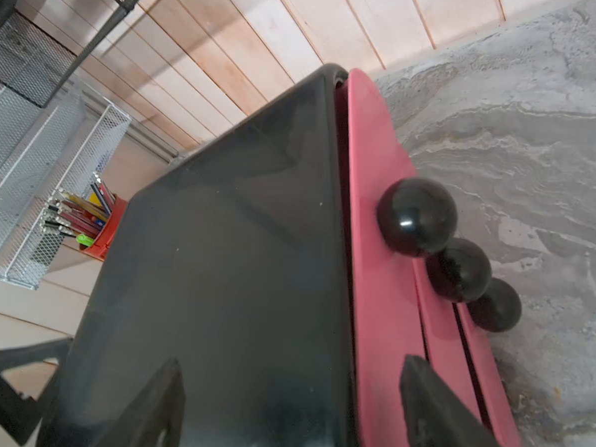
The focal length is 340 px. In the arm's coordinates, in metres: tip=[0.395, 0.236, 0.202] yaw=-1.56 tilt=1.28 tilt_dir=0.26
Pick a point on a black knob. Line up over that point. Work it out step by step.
Black knob: pixel (417, 216)
Going straight down, the gripper lands at: (320, 385)
Error right in the image ≈ 0.036 m
Error up in the image ≈ 0.056 m
Image right, in the arm's axes = (cos(yaw), sin(yaw)) = (cos(-1.56), sin(-1.56)) = (0.011, -1.000)
Image up, in the arm's axes = (-sin(yaw), cos(yaw)) = (1.000, 0.011)
Move = error right × image right + error up × image up = 0.036 × (0.011, -1.000) + 0.056 × (1.000, 0.011) = (0.056, -0.035) m
New position = tip + move = (0.395, 0.236) + (0.056, -0.035) = (0.451, 0.201) m
Distance to move = √(0.056² + (-0.035)²) = 0.066 m
Already lined up (within 0.02 m)? 0.066 ≥ 0.02, so no
